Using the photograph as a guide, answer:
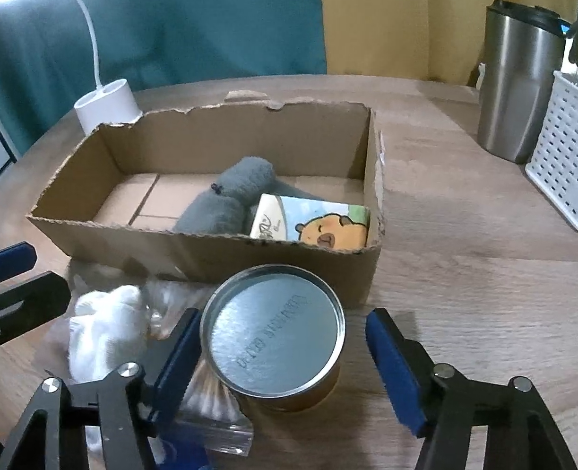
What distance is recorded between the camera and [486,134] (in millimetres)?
242

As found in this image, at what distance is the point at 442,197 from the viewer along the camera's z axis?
0.703 feet

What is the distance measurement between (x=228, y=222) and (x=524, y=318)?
204mm

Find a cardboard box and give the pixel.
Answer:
(204, 252)

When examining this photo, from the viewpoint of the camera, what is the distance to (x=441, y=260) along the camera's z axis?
178 millimetres

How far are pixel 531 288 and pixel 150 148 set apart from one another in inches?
13.26

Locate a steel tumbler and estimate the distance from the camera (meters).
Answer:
(516, 86), 0.178 meters

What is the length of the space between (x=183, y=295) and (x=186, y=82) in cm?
47.0

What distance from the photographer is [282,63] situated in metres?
0.418

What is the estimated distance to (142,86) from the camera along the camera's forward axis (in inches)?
19.00

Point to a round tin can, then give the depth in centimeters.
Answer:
(273, 342), 10.1 centimeters

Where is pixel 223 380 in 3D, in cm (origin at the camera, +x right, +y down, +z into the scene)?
(-2.3, 5.1, 9.2)

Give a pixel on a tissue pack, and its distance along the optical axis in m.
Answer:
[318, 223], 0.157 m

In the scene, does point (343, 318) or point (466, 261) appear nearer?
point (343, 318)

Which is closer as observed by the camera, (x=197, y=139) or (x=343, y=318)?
(x=343, y=318)

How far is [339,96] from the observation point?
35.5 centimetres

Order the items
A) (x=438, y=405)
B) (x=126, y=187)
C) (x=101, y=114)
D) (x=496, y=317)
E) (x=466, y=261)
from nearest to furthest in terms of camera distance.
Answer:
(x=438, y=405)
(x=496, y=317)
(x=466, y=261)
(x=126, y=187)
(x=101, y=114)

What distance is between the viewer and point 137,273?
0.626 ft

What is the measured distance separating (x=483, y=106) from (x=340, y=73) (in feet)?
0.829

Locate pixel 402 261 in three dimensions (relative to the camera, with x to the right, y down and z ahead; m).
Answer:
(0.075, 0.017, 0.182)

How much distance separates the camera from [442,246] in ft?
0.605

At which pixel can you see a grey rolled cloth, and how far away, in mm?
[233, 200], 183 mm
